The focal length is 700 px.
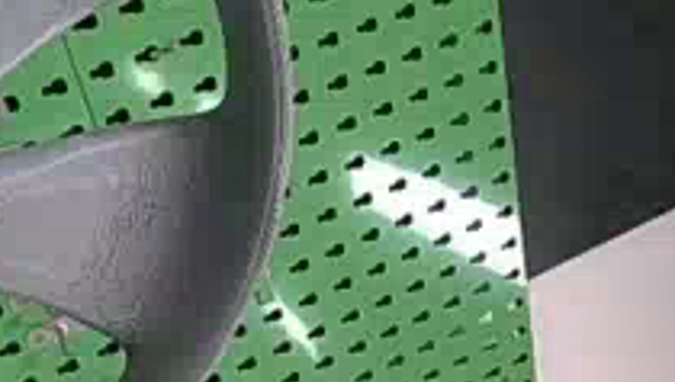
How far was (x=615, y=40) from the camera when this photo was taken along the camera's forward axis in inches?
42.28

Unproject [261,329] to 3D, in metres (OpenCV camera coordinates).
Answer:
(-0.094, 0.170, 0.843)

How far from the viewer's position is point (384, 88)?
32.76 inches

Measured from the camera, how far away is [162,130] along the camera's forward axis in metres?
0.233

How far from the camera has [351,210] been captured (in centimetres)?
85.7

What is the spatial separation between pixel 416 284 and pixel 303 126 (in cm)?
28.1

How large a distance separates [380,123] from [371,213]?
11.1 cm

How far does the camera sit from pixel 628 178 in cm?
117.7

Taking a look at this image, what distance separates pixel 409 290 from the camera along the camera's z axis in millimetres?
936

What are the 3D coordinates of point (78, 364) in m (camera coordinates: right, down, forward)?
(-0.293, 0.198, 0.743)

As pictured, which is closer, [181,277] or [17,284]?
[17,284]

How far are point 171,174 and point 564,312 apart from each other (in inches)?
43.47

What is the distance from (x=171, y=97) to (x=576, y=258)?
2.459ft

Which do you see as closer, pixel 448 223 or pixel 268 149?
pixel 268 149

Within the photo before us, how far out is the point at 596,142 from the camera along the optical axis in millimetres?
1119

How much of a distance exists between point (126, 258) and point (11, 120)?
1.570 feet

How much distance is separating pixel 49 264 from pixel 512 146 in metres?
0.901

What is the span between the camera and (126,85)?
0.685 meters

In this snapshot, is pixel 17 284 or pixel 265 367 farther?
pixel 265 367

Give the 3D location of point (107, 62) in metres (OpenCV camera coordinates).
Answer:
(-0.229, -0.129, 0.671)

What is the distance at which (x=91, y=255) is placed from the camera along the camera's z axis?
0.226 m

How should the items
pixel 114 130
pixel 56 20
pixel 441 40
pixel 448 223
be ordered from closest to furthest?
pixel 56 20
pixel 114 130
pixel 441 40
pixel 448 223

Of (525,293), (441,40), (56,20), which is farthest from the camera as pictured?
(525,293)
